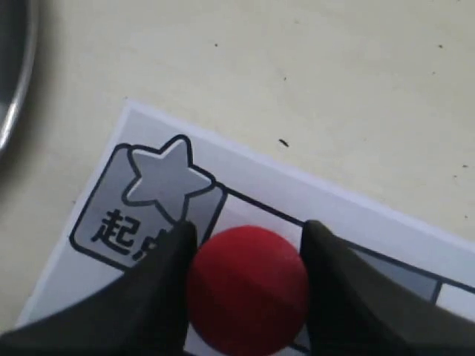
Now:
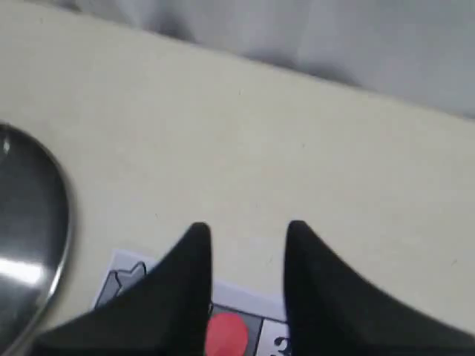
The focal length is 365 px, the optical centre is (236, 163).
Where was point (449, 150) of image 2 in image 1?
out of view
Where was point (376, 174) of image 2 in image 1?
out of view
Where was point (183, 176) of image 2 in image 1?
out of view
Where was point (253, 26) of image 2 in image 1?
out of view
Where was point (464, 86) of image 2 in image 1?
out of view
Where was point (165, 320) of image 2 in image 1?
on the gripper
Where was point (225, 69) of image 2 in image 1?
out of view
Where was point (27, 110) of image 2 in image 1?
out of view
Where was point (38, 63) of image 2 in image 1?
out of view
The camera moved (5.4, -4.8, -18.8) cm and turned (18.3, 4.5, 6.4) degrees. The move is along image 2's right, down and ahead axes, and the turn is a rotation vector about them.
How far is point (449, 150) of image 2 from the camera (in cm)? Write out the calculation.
In image 1: out of view, so can't triangulate
Depth: about 40.3 cm
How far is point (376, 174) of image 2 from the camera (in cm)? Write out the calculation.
In image 1: out of view, so can't triangulate
Depth: about 38.9 cm
